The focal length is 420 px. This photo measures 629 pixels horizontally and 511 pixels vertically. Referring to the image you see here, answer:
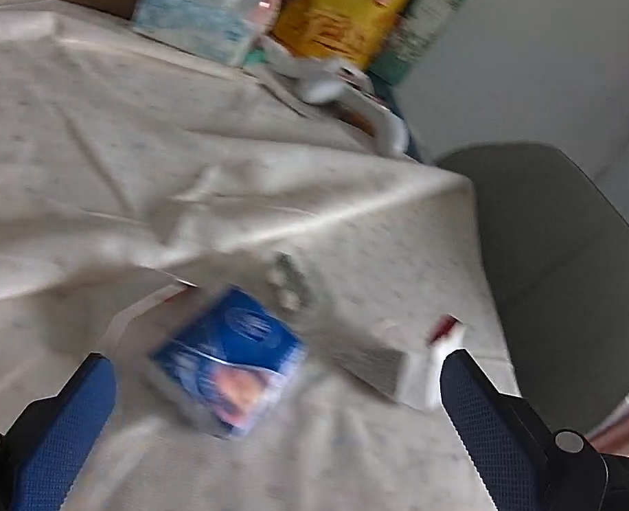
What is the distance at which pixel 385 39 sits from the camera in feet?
2.653

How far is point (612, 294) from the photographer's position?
47.8 centimetres

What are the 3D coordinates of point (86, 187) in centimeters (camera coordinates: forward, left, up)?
(23.4, 14.2, 4.2)

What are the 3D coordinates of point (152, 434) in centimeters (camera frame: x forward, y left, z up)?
(16.5, 7.0, -8.0)

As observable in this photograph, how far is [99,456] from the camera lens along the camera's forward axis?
0.145m

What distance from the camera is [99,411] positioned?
0.092 metres

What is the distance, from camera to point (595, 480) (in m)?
0.057

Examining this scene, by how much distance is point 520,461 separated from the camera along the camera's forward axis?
6.9 centimetres

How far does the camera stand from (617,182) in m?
1.007

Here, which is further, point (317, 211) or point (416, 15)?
point (416, 15)

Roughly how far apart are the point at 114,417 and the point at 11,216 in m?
0.126

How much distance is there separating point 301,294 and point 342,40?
59.5cm

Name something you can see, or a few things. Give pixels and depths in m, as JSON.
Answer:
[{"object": "white box", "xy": [386, 363], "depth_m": 0.241}, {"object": "blue wrapper", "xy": [229, 363], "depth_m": 0.190}]

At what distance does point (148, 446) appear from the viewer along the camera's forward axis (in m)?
0.160

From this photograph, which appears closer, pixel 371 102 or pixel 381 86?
pixel 371 102

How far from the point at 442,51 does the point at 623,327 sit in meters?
0.742

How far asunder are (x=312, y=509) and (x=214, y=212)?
0.623ft

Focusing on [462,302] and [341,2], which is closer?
[462,302]
